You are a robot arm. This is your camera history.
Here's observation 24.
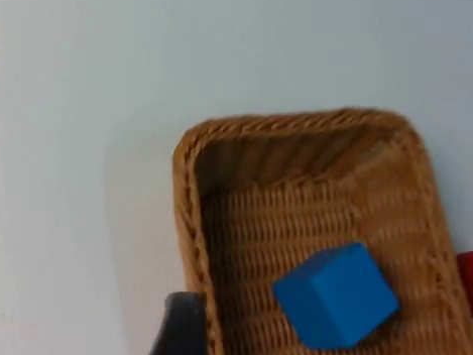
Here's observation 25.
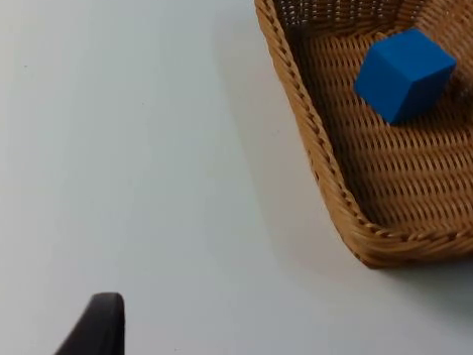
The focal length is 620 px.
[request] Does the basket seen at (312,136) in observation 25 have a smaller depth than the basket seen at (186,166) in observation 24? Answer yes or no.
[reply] no
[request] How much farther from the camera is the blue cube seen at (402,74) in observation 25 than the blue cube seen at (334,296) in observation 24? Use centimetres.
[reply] 9.0 centimeters
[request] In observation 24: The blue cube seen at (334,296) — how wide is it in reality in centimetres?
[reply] 7.1 centimeters
